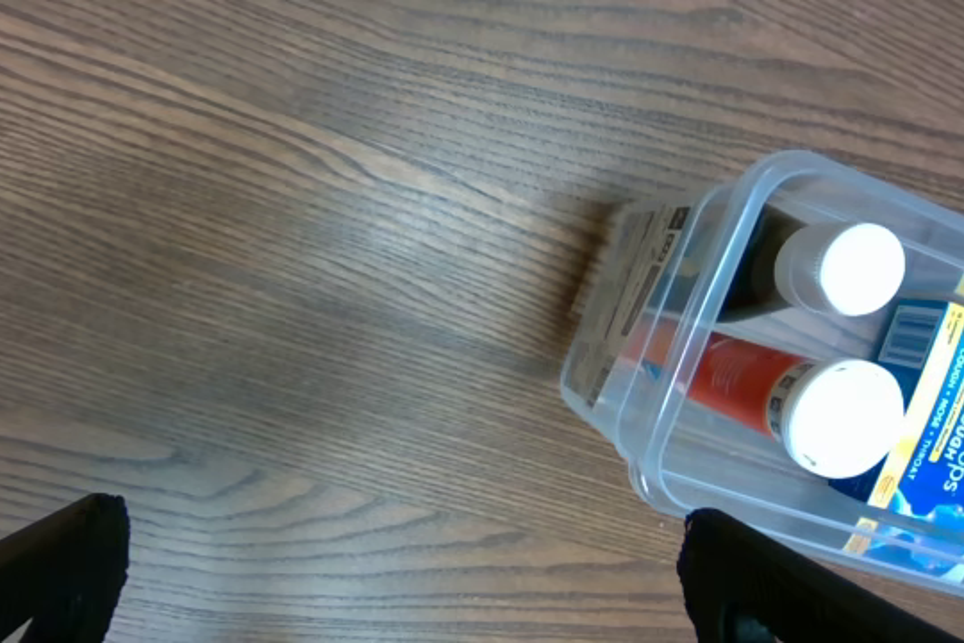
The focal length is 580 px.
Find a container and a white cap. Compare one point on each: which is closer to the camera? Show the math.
Container: pixel (707, 463), depth ≈ 31.6 cm
White cap: pixel (838, 270), depth ≈ 17.9 cm
Depths: 17.9 < 31.6
Closer: white cap
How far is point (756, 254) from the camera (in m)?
0.205
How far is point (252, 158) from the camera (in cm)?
25.5
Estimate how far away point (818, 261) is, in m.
0.180
